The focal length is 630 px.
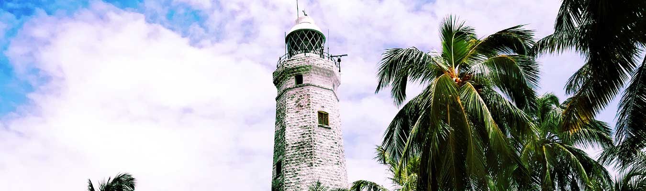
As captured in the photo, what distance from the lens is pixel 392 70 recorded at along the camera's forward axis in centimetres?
1723

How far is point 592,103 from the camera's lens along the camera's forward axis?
13602 millimetres

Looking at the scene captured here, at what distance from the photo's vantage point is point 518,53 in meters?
17.0

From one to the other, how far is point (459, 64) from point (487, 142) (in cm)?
213

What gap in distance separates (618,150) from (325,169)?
15820 millimetres

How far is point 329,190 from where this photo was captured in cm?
2956

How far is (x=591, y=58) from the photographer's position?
12719 millimetres

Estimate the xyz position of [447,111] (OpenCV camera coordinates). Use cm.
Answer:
(307, 38, 1543)

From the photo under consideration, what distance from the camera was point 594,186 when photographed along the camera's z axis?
2072 centimetres

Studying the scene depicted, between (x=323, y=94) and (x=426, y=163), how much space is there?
704 inches

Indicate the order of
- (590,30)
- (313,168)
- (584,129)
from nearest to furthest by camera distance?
(590,30) < (584,129) < (313,168)

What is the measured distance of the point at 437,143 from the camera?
15.0m

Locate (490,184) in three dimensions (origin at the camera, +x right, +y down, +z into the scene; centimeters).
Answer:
(430, 228, 1612)

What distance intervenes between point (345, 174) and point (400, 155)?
48.9 feet

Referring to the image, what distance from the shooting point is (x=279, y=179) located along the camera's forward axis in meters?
31.7

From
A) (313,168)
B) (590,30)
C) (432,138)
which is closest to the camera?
(590,30)

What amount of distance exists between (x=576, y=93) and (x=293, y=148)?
1853cm

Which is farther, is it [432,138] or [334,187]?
[334,187]

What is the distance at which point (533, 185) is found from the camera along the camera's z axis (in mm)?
21266

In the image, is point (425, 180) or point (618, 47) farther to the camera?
point (425, 180)

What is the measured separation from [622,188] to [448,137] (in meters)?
8.49

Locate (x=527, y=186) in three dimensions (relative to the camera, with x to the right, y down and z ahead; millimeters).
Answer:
(6403, 2853, 19625)

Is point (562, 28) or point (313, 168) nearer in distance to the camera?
point (562, 28)
